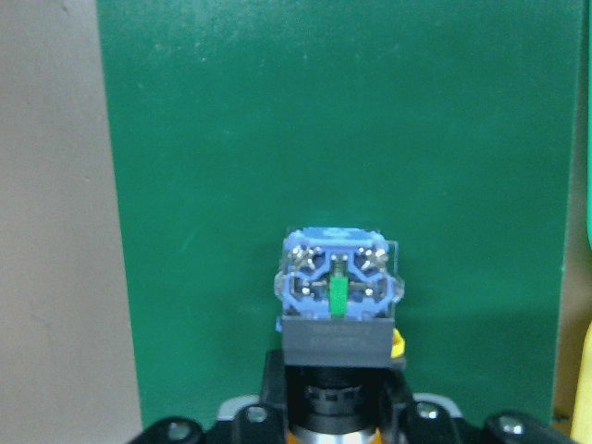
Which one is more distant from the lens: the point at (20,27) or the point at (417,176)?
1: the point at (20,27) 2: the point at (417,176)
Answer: 1
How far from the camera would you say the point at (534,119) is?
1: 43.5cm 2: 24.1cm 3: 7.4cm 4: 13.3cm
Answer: 4
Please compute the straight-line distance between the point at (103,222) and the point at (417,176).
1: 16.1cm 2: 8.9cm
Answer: 1
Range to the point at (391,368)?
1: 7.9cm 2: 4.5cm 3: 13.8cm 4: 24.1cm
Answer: 3
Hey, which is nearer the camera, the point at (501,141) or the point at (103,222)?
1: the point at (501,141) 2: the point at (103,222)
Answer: 1
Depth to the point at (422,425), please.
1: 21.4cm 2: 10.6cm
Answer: 2
